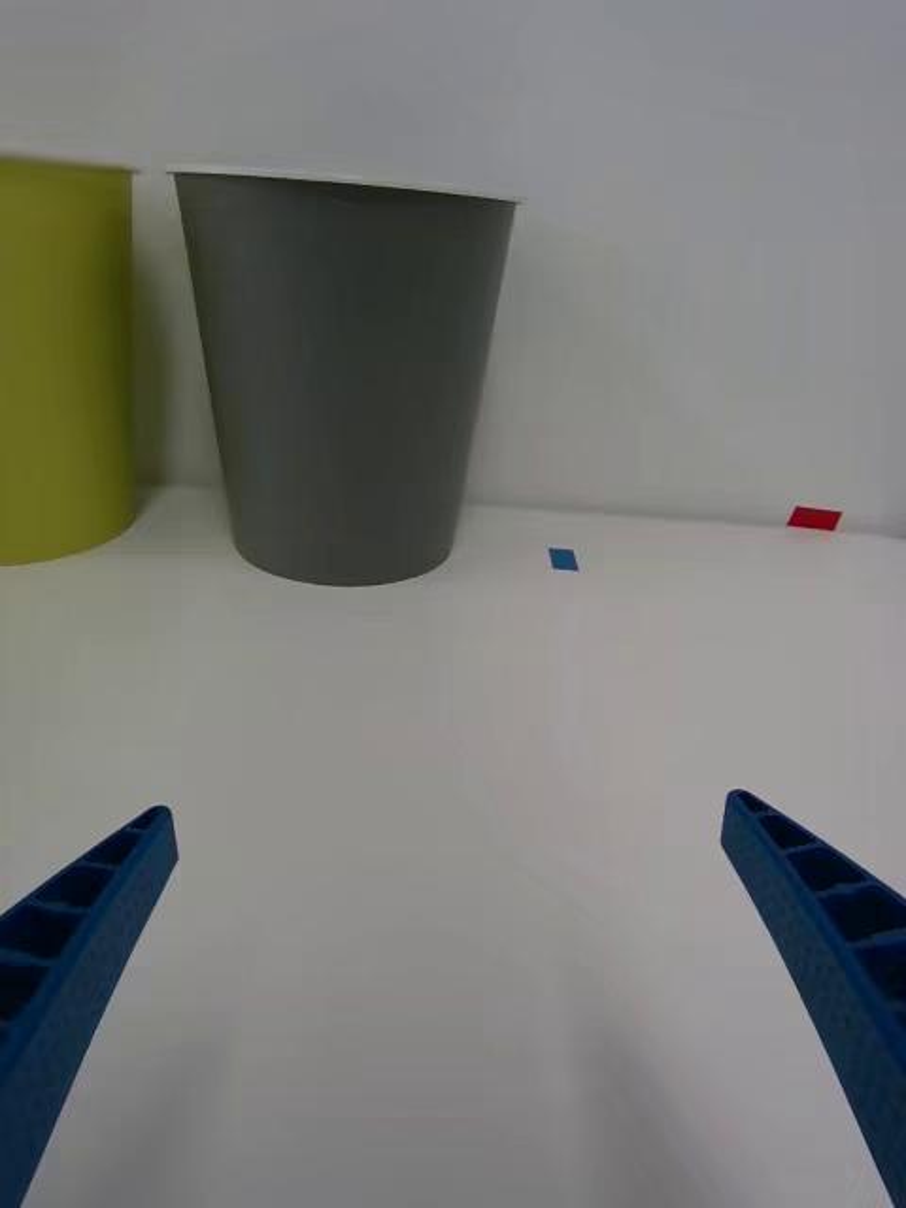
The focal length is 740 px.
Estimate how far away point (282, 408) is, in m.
0.41
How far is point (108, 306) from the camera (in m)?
0.44
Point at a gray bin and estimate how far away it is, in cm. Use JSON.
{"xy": [348, 380], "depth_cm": 40.4}
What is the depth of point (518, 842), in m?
0.29
